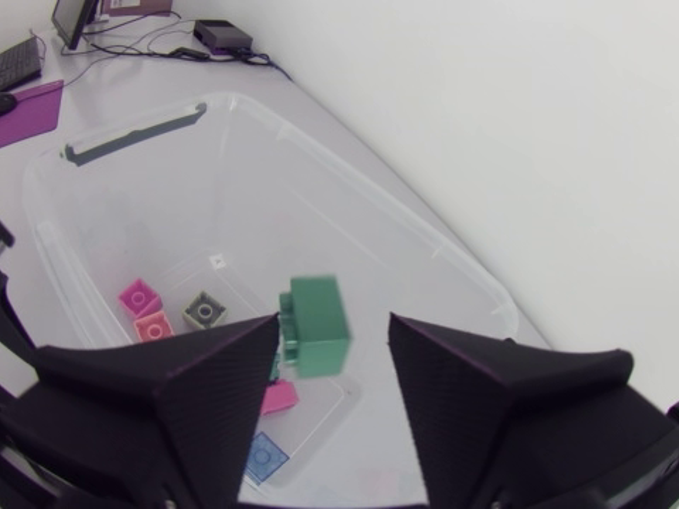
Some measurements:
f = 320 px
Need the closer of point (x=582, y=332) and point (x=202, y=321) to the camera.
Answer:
point (x=202, y=321)
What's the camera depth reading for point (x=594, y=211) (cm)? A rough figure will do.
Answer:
about 35 centimeters
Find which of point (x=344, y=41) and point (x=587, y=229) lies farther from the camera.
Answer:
point (x=344, y=41)
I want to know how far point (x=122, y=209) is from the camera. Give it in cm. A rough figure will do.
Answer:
about 33 centimeters
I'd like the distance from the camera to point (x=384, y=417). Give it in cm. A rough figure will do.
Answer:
about 29 centimeters
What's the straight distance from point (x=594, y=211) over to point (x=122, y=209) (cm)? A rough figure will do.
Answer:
about 63 centimeters
